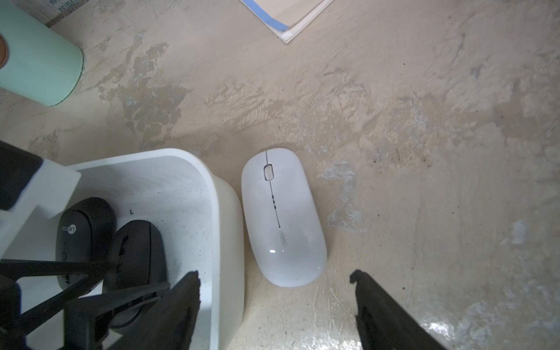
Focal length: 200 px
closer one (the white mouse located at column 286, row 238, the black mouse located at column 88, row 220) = The white mouse
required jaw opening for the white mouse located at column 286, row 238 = 2 in
